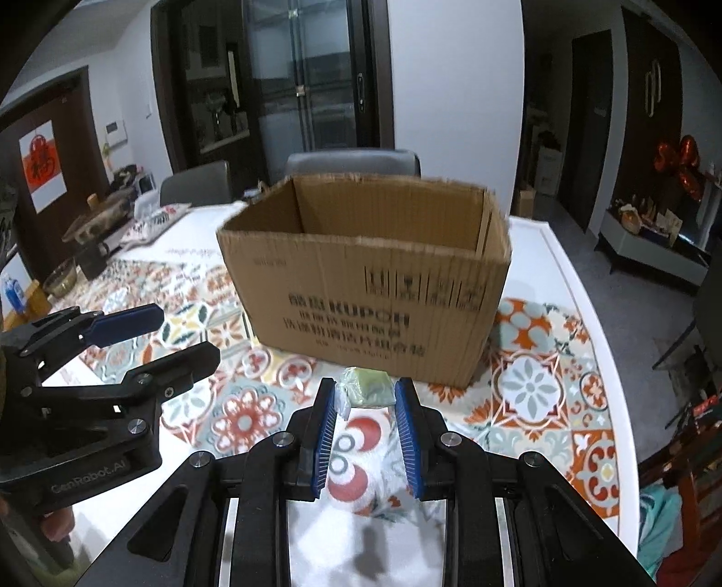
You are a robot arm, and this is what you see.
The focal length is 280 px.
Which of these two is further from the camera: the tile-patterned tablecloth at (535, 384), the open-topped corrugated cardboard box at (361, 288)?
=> The tile-patterned tablecloth.
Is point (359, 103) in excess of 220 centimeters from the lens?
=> No.
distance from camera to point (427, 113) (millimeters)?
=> Around 1075 millimeters.
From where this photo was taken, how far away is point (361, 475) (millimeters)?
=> Around 199 millimeters.
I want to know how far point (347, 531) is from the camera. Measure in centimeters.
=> Around 16.1 centimeters.
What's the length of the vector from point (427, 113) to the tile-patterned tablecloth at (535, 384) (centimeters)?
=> Around 124.6 centimeters.
